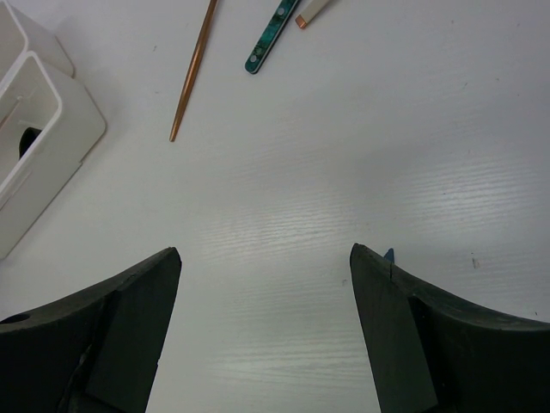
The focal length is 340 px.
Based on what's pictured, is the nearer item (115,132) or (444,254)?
(444,254)

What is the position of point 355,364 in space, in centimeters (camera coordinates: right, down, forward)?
(5.9, 11.7, 25.5)

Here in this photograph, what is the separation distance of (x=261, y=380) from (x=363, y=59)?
0.907ft

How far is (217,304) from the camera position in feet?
1.006

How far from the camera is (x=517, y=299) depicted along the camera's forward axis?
0.217 meters

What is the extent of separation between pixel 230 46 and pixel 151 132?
12.0 cm

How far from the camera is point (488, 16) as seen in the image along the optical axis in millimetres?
236

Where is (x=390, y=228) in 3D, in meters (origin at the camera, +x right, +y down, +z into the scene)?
(0.085, 0.014, 0.252)

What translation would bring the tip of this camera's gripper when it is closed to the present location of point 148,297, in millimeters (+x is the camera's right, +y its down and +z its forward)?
(-37, 10, -37)

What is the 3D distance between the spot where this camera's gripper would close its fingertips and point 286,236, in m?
0.137

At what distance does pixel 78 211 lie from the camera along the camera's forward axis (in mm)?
392

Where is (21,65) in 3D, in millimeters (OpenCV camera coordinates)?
(-270, -151, 355)

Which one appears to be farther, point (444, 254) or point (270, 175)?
point (270, 175)

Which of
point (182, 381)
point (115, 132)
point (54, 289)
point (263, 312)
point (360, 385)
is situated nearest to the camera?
point (360, 385)

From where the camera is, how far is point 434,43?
24.9 cm

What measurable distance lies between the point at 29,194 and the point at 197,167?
0.211 metres

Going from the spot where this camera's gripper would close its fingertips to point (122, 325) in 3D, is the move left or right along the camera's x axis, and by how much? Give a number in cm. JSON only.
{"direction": "left", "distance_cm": 3.8}

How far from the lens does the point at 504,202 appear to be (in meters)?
0.224

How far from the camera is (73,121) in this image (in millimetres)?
340

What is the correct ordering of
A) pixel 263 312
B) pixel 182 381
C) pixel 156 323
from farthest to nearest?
pixel 182 381 → pixel 263 312 → pixel 156 323

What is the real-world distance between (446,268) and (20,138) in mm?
489

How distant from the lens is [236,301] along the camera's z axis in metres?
0.300

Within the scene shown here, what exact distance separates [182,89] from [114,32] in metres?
0.139

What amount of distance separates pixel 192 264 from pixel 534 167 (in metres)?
0.281

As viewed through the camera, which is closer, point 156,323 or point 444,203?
point 156,323

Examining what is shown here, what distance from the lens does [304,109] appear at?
28.7 centimetres

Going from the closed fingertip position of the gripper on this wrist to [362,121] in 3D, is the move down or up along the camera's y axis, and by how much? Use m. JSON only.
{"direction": "up", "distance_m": 0.088}
